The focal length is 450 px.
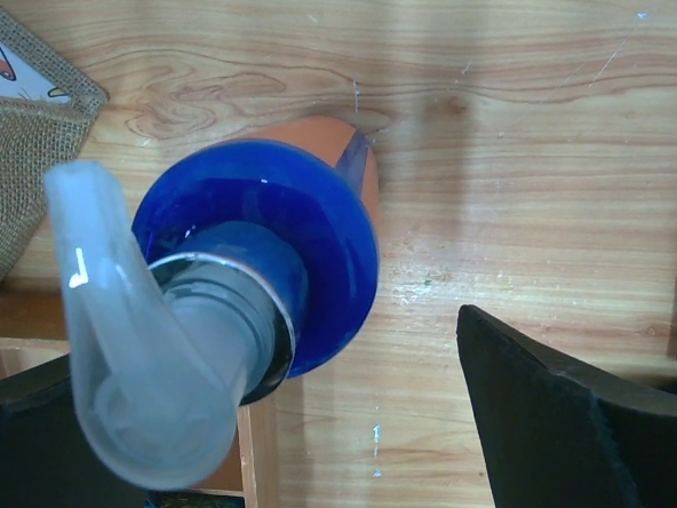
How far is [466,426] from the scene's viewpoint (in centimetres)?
26.2

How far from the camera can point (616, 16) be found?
187mm

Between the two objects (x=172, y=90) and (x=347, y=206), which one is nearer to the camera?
(x=347, y=206)

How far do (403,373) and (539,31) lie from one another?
183 millimetres

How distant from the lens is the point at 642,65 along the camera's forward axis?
0.192m

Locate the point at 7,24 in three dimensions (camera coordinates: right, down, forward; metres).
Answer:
(-0.152, -0.105, 0.205)

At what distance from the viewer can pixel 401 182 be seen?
0.218 metres

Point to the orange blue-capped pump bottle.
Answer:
(311,135)

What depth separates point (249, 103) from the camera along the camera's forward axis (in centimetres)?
21.1

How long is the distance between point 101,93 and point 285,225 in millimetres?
167

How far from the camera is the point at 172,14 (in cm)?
20.1

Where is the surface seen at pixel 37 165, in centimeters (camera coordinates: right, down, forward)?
(-14.0, -4.1, 20.6)

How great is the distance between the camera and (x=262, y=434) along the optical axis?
23.6 cm

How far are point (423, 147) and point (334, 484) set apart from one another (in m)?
0.218

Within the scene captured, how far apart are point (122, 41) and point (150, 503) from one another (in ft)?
0.743

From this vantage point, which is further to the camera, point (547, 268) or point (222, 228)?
point (547, 268)

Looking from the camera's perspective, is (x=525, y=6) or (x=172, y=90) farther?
(x=172, y=90)

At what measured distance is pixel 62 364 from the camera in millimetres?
94
